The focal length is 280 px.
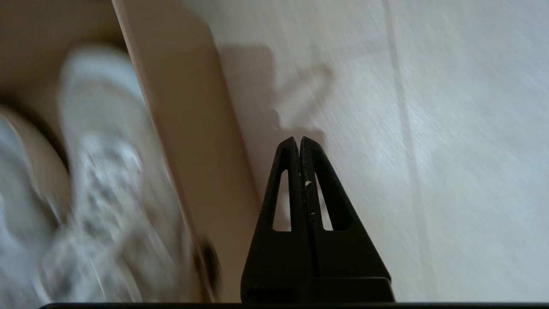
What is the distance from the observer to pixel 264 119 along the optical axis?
247 mm

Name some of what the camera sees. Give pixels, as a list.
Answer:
- blurred shoes (98, 171)

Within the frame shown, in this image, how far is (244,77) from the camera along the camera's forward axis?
0.24 meters

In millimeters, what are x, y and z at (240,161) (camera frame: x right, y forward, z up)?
(-33, 259, -6)

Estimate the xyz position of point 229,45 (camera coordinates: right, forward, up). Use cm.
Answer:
(-4.1, 23.8, 9.5)

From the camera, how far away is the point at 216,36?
23.8 cm

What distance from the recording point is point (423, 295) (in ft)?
0.79

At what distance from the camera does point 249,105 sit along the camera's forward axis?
24.7 cm

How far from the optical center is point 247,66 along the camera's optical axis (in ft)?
0.79

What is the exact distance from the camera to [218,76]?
24.2 centimetres

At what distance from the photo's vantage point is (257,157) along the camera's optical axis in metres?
0.26
